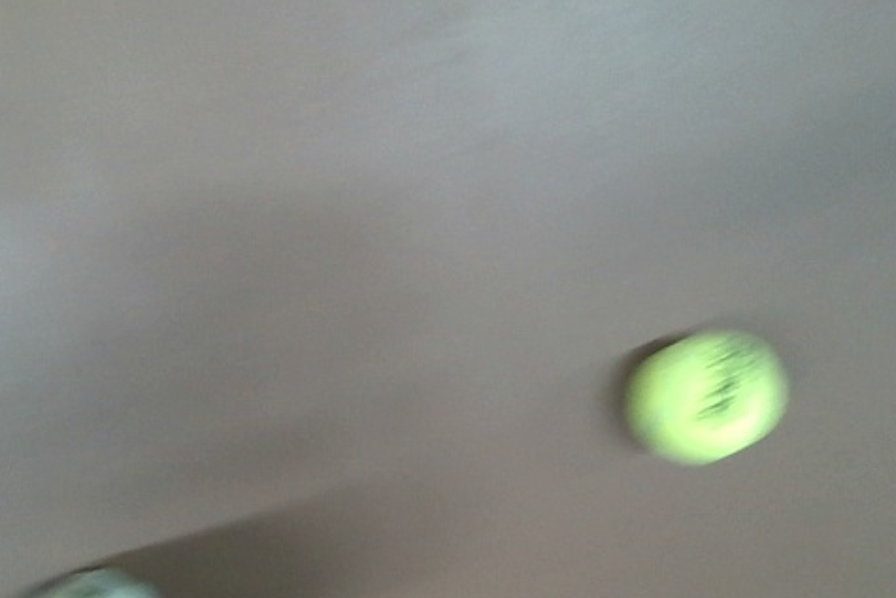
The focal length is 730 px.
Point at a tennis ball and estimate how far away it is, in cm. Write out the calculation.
Position in the image: (706, 395)
Edge pixels: (676, 340), (733, 453)
Span in the image = √((733 − 676)² + (453 − 340)²) = 127 px
Real span ≈ 6.8 cm
Distance from the camera = focal length × real span / span in the image = 730 × 6.8 / 127 = 39.1 cm
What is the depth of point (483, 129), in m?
0.393
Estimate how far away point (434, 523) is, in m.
0.466
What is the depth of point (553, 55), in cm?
38.2
